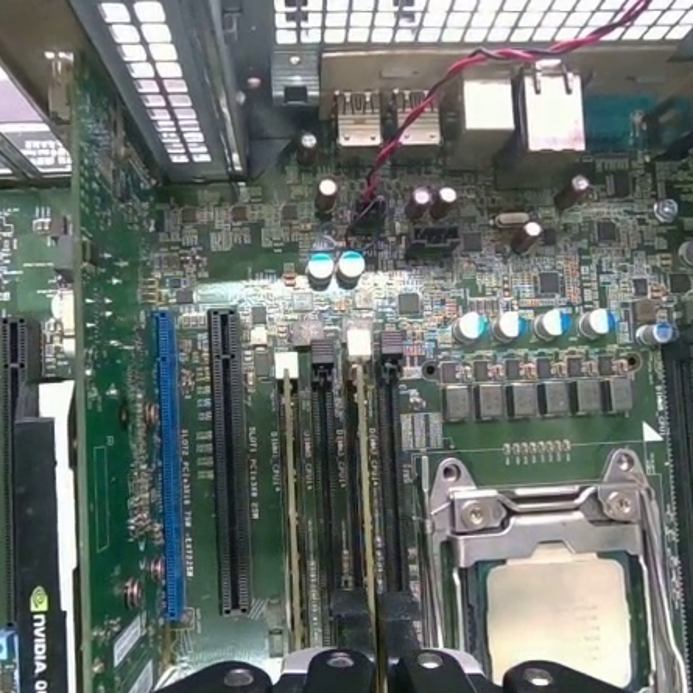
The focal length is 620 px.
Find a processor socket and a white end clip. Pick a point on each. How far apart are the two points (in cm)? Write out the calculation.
Processor socket: pixel (555, 614), depth ~ 18.4 cm
White end clip: pixel (362, 341), depth ~ 17.6 cm
Offset in the image plane ~ 10.0 cm
Depth offset = 18.4 - 17.6 = 0.8 cm
Straight-line distance = sqrt(offset in the image plane**2 + depth offset**2) = sqrt(10.0**2 + 0.8**2) = 10.0 cm
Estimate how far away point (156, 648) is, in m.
0.163
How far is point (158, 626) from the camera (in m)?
0.166
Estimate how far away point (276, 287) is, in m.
0.194
